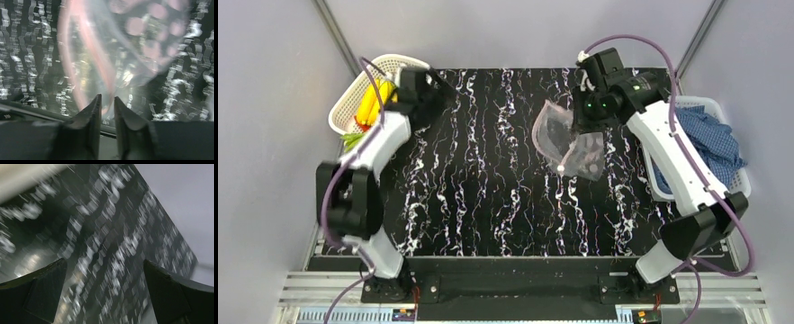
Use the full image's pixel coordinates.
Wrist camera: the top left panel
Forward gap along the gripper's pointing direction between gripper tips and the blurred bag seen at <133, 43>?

~23.5cm

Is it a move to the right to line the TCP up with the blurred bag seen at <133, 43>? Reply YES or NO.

YES

